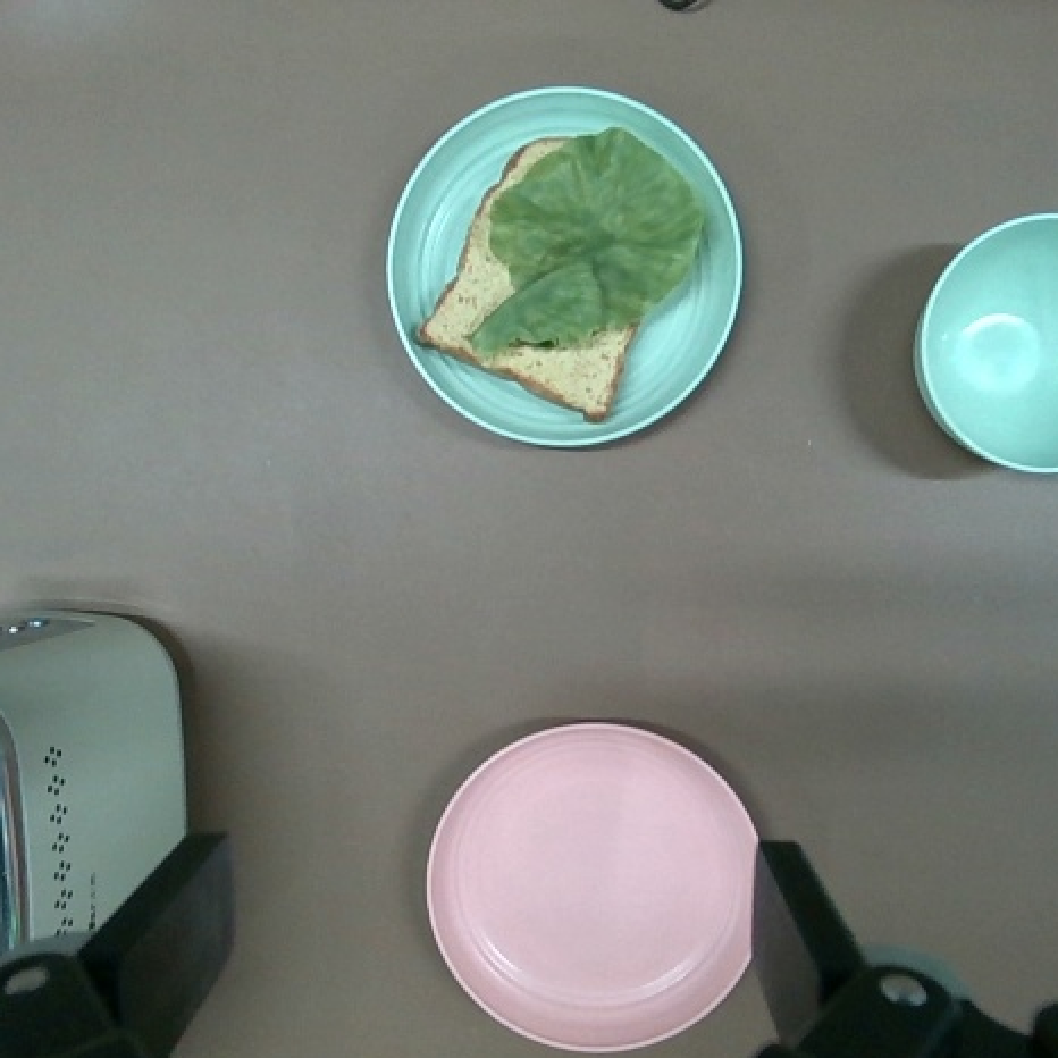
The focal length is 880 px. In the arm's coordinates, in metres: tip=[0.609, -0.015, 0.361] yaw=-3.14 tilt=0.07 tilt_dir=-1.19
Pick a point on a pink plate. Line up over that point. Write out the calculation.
Pink plate: pixel (593, 850)
Spot straight below the gripper: (552, 645)
Gap right in the image ≈ 0.023 m
Gap up in the image ≈ -0.126 m
Image right, in the arm's axes = (cos(yaw), sin(yaw)) = (cos(-3.14), sin(-3.14)) = (-1.000, -0.002)
Image up, in the arm's axes = (-sin(yaw), cos(yaw)) = (0.002, -1.000)
Move = gap right · image right + gap up · image up = 0.023 · (-1.000, -0.002) + (-0.126) · (0.002, -1.000) = (-0.023, 0.126) m
Target = tip + move = (0.609, -0.015) + (-0.023, 0.126) = (0.586, 0.111) m
Length of the move = √((-0.023)² + 0.126²) = 0.128 m
Lined up before moving (within 0.02 m)? 0.128 ≥ 0.02, so no
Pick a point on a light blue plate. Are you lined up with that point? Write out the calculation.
Light blue plate: pixel (684, 334)
Spot straight below the gripper: (552, 645)
Gap right in the image ≈ 0.080 m
Gap up in the image ≈ 0.179 m
Image right, in the arm's axes = (cos(yaw), sin(yaw)) = (cos(-3.14), sin(-3.14)) = (-1.000, -0.002)
Image up, in the arm's axes = (-sin(yaw), cos(yaw)) = (0.002, -1.000)
Move = gap right · image right + gap up · image up = 0.080 · (-1.000, -0.002) + 0.179 · (0.002, -1.000) = (-0.080, -0.179) m
Target = tip + move = (0.609, -0.015) + (-0.080, -0.179) = (0.529, -0.194) m
Length of the move = √((-0.080)² + (-0.179)²) = 0.196 m
Lined up (within 0.02 m)? 0.196 ≥ 0.02, so no
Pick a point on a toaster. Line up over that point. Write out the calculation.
Toaster: pixel (3, 782)
Spot straight below the gripper: (552, 645)
Gap right in the image ≈ -0.224 m
Gap up in the image ≈ -0.032 m
Image right, in the arm's axes = (cos(yaw), sin(yaw)) = (cos(-3.14), sin(-3.14)) = (-1.000, -0.002)
Image up, in the arm's axes = (-sin(yaw), cos(yaw)) = (0.002, -1.000)
Move = gap right · image right + gap up · image up = -0.224 · (-1.000, -0.002) + (-0.032) · (0.002, -1.000) = (0.224, 0.032) m
Target = tip + move = (0.609, -0.015) + (0.224, 0.032) = (0.833, 0.017) m
Length of the move = √(0.224² + 0.032²) = 0.226 m
Lined up before moving (within 0.02 m)? 0.226 ≥ 0.02, so no
